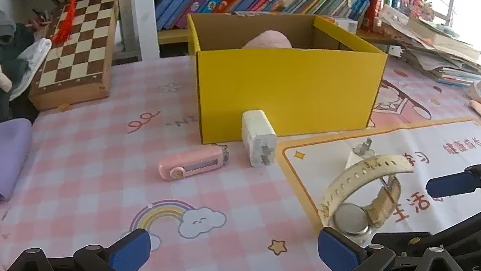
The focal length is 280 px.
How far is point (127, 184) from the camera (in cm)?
28.7
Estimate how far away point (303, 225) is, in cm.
25.2
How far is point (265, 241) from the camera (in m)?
0.240
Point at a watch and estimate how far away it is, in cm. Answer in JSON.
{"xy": [351, 219], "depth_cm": 23.7}
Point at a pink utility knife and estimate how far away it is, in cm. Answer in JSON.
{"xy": [193, 163], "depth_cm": 28.8}
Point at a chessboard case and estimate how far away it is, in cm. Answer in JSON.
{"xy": [78, 52], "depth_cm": 41.3}
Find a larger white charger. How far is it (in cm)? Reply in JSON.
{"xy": [258, 138], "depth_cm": 28.6}
